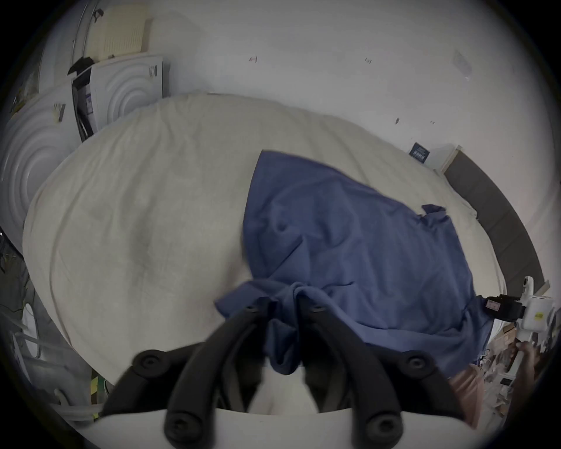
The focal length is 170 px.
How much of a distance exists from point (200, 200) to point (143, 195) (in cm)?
10.2

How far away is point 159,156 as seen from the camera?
262 millimetres

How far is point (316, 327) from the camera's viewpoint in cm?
6.6

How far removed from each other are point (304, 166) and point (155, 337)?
1.124 ft

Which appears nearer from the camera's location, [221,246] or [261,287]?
[261,287]

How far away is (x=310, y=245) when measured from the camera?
19.6cm

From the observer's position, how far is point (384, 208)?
0.897 ft

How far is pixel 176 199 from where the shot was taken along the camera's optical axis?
0.21 m

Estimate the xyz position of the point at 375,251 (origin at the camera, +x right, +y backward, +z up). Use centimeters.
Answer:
(13.2, -20.8, -3.7)

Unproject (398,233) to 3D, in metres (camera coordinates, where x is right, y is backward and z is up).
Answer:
(0.214, -0.255, -0.015)

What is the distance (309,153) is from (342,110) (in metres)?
0.78

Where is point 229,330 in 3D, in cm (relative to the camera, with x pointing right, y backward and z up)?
(-2.4, -6.4, -4.8)

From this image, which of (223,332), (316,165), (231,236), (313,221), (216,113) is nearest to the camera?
(223,332)

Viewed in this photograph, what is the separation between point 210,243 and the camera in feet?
0.60

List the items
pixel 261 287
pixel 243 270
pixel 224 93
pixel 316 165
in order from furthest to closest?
pixel 224 93, pixel 316 165, pixel 243 270, pixel 261 287

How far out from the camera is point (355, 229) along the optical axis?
220 mm

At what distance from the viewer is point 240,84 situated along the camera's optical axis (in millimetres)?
776

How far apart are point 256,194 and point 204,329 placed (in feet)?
0.61

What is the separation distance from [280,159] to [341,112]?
2.848 feet

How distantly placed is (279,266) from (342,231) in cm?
10.3

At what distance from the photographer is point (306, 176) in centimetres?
28.5

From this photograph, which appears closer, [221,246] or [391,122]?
[221,246]

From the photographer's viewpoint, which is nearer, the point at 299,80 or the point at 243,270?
the point at 243,270
